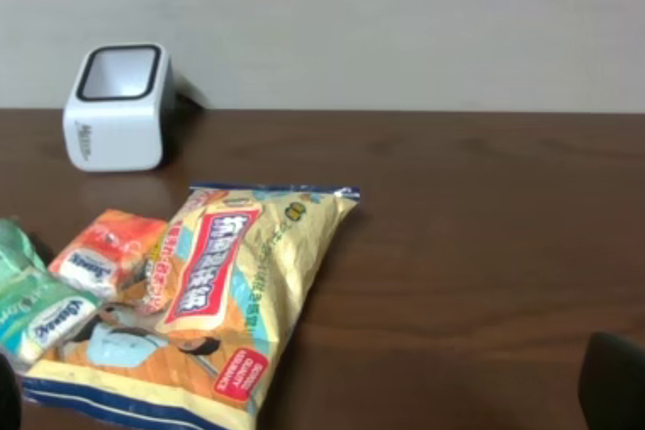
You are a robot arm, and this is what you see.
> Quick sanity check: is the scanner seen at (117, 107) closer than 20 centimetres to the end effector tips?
no
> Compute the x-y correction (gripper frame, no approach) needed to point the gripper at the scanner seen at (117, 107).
15.2 centimetres left; 6.1 centimetres down
